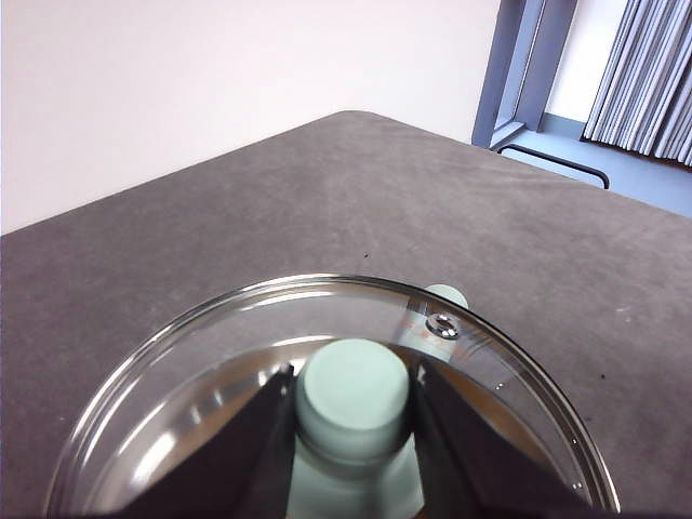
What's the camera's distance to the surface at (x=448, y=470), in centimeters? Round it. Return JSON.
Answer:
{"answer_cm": 9}
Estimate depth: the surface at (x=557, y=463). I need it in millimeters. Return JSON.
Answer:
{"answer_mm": 153}
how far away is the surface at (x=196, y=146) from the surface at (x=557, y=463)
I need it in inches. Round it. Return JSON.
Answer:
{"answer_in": 24}
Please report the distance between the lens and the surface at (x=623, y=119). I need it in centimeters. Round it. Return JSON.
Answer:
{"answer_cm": 290}
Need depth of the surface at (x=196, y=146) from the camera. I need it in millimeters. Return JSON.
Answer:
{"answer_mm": 645}
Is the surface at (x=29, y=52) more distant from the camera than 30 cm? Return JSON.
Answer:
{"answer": true}
